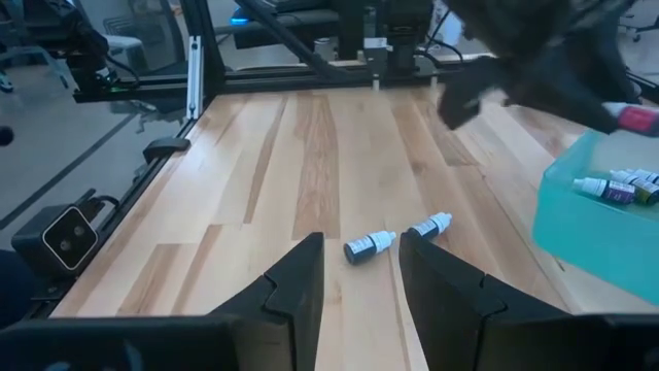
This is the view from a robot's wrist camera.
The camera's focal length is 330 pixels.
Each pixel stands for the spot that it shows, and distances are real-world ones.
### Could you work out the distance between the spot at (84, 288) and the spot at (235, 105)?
395 millimetres

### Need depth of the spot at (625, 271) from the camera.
244 millimetres

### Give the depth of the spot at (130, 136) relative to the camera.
2391 millimetres

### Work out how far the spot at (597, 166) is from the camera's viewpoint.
367 millimetres

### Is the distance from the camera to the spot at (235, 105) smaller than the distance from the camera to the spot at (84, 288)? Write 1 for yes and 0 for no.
0

